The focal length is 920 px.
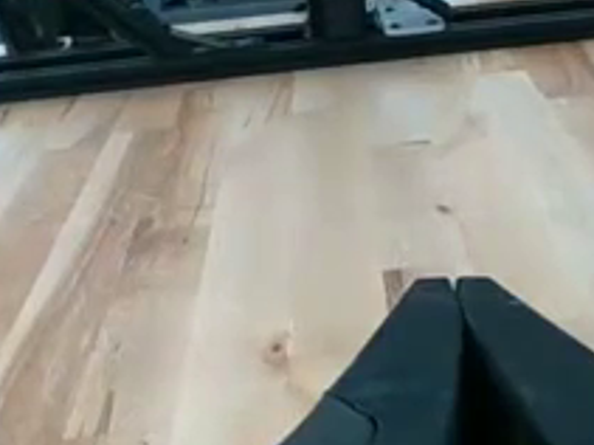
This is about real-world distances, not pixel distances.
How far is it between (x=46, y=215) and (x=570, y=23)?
1.446ft

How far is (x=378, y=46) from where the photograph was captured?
731mm

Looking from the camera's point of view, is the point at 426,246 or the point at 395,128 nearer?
the point at 426,246

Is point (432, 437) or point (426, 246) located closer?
point (432, 437)

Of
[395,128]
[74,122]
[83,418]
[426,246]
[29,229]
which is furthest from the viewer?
[74,122]

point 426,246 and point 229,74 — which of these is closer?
point 426,246

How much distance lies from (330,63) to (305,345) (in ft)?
1.269

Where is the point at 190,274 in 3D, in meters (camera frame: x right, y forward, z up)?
(-0.053, 0.466, -0.025)

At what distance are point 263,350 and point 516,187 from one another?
0.626ft

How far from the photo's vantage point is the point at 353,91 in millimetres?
678

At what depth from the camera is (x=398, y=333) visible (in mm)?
87

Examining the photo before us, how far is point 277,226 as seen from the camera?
501mm

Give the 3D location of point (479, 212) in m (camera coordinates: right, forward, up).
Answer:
(0.099, 0.485, 0.006)

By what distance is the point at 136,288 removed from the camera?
0.459 meters

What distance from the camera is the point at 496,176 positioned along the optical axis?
521 millimetres

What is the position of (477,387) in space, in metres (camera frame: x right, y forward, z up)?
(0.017, 0.086, -0.015)

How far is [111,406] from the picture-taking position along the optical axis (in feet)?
1.245

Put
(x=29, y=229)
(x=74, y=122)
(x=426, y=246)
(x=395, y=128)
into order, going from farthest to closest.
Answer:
1. (x=74, y=122)
2. (x=395, y=128)
3. (x=29, y=229)
4. (x=426, y=246)

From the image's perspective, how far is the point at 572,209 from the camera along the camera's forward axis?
475mm

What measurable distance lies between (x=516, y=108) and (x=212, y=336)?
11.81 inches

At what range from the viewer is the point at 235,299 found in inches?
17.29

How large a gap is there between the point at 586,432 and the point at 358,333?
1.104 feet

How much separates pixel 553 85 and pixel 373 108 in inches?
5.19
